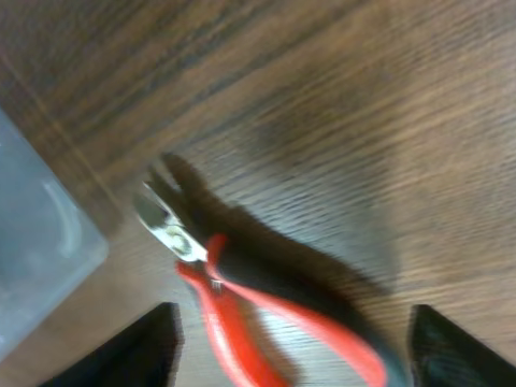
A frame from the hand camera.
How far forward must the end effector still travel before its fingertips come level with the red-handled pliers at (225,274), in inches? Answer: 0.7in
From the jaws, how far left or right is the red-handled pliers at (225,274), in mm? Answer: left by 21mm
